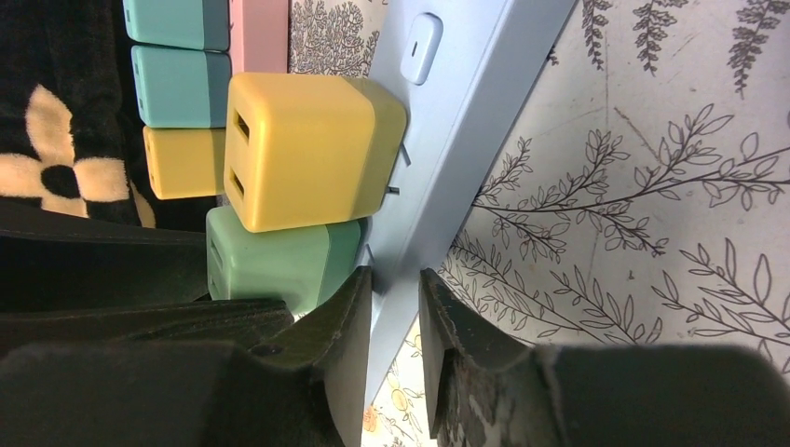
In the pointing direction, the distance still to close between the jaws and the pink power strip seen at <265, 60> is 0.13 metres.
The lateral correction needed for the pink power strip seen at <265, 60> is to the left.
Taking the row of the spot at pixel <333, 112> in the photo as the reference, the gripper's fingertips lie below it.
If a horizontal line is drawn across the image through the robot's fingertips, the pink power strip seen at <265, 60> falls above it.
